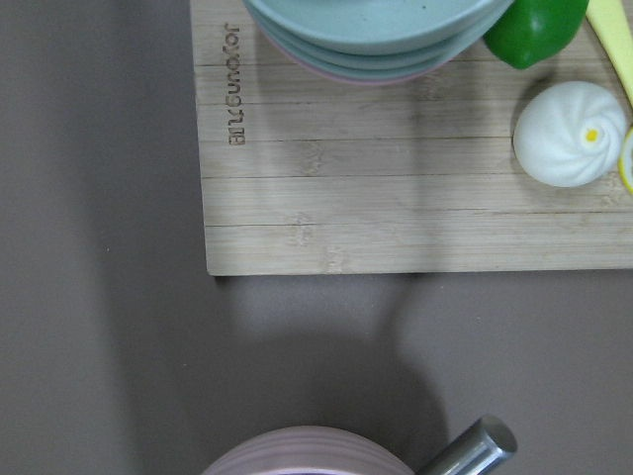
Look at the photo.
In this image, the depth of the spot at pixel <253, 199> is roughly 294 mm.
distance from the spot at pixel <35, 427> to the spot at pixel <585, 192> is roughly 422 mm
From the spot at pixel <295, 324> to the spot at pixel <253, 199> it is 94 mm.
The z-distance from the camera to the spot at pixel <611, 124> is 250 mm.
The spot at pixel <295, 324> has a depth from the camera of 323 mm.
